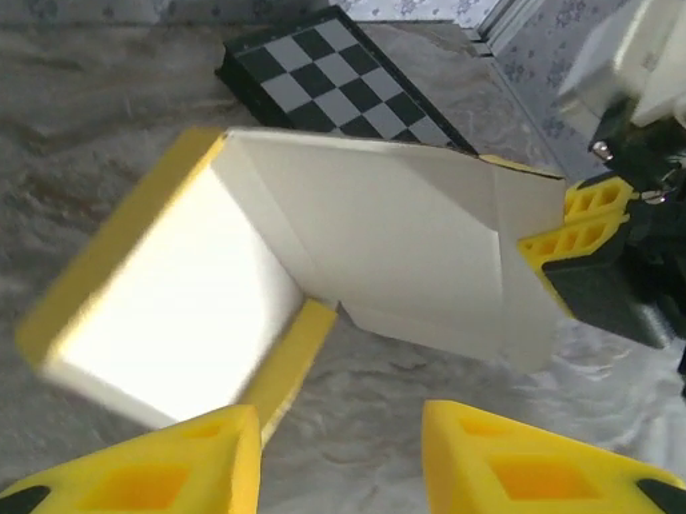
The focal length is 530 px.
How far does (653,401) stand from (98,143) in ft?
2.12

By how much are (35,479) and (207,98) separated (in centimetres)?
51.2

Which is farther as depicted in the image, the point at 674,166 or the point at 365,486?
the point at 365,486

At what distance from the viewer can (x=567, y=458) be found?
7.1 centimetres

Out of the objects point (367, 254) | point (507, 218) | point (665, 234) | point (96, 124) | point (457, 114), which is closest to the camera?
point (665, 234)

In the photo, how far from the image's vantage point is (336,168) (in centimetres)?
25.6

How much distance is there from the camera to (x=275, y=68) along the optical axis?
53.1cm

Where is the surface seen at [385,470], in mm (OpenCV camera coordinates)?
(34, 175, 438)

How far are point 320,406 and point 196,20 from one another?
1.419 feet

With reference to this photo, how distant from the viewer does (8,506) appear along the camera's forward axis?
6.1 cm

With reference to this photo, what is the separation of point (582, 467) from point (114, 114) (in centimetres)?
50.1

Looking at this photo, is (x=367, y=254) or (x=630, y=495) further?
(x=367, y=254)

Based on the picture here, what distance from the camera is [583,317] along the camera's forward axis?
0.23m

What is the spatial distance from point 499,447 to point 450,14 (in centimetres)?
82.3

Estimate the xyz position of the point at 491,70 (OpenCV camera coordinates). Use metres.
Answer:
(0.228, -0.287, 0.796)

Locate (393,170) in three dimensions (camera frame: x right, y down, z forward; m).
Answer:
(0.023, -0.040, 0.239)

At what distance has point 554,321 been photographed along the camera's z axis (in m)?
0.30

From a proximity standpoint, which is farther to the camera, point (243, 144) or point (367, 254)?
point (367, 254)

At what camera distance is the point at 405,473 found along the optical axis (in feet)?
1.46

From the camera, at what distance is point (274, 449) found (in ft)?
1.34

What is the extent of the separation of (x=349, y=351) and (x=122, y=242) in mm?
267

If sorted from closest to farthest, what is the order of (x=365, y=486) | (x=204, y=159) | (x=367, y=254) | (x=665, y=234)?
(x=665, y=234) < (x=204, y=159) < (x=367, y=254) < (x=365, y=486)

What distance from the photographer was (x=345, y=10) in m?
0.67
